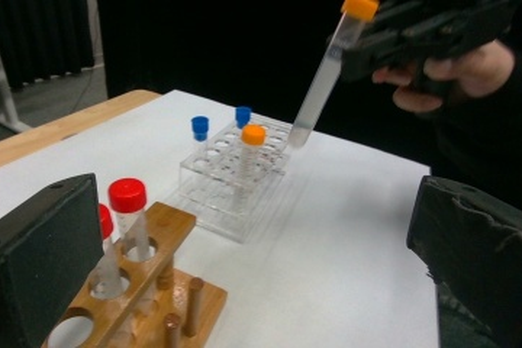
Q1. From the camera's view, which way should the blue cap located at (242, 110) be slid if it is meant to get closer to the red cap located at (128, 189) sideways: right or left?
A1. left

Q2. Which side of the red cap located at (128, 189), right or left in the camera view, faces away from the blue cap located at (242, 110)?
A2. left

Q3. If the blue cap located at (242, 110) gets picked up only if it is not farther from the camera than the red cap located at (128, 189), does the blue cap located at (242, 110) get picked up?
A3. no

